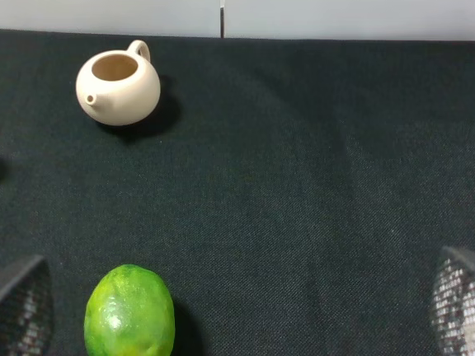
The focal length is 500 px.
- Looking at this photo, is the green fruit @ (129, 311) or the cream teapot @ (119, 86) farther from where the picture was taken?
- It's the cream teapot.
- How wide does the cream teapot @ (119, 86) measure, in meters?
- My estimate is 0.086m.
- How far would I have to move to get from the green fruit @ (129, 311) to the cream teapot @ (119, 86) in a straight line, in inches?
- I get 9.6in.
